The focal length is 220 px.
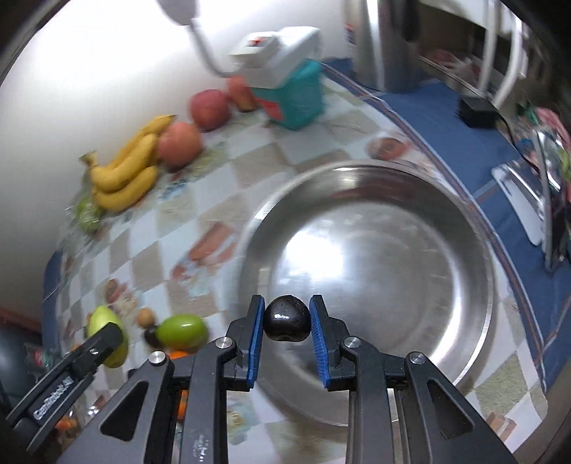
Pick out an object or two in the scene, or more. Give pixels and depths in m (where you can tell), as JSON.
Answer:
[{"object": "dark plum", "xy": [287, 318], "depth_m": 0.113}, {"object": "held guava", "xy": [103, 315], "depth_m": 0.126}, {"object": "black adapter", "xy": [478, 112]}, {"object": "steel bowl", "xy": [393, 232], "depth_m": 0.194}]

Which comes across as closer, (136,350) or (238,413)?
(238,413)

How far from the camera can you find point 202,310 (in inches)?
8.54

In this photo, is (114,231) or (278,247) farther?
(114,231)

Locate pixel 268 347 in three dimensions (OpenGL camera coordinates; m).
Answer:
(-0.014, -0.088, -0.175)

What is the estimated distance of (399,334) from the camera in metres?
0.16

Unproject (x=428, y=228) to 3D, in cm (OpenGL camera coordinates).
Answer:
(14.2, 1.6, -18.1)

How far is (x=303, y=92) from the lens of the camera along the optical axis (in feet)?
0.74

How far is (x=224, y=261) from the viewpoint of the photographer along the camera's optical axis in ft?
0.75

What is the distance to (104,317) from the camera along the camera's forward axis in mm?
125

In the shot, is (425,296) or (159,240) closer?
(425,296)

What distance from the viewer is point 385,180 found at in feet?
0.62

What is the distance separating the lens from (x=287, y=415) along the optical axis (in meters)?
0.16

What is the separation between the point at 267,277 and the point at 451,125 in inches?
13.30

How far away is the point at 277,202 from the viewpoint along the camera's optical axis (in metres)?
0.20

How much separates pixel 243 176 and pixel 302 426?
287 millimetres

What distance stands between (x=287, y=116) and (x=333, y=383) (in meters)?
0.29

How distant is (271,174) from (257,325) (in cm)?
20.0
